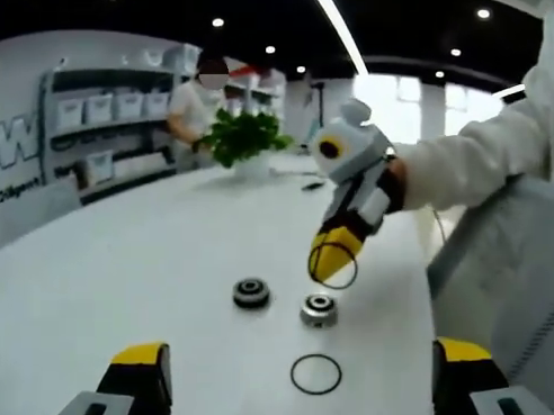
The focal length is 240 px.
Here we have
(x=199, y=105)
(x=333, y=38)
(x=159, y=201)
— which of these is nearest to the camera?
(x=159, y=201)

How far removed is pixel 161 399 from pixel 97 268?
39.2 cm

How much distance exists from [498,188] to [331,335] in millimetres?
295

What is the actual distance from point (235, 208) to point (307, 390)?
1.672 feet

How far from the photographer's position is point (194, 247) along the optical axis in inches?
15.87

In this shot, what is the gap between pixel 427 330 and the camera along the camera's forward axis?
19.2 centimetres

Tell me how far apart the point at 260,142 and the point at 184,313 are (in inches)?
29.18

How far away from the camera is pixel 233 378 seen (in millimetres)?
161

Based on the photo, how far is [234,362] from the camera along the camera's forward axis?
178 mm

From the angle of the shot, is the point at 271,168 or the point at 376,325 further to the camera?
the point at 271,168

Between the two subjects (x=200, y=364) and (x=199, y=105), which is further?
(x=199, y=105)

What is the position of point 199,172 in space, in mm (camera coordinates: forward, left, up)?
(1322, 443, 206)

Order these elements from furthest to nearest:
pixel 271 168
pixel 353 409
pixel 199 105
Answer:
pixel 199 105 > pixel 271 168 > pixel 353 409

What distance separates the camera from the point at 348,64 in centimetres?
474.7

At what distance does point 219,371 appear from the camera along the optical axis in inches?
6.60

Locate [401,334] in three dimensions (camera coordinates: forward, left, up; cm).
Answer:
(19.4, -12.5, -12.7)

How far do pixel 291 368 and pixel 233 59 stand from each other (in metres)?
4.568

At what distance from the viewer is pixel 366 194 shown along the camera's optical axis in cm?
20.8

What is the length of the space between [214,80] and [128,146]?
161.3cm

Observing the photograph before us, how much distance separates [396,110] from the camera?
455.5cm

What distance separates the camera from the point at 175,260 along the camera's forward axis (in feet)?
1.192

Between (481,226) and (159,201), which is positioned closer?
(481,226)

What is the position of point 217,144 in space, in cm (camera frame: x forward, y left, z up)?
(89.1, 23.0, 24.7)
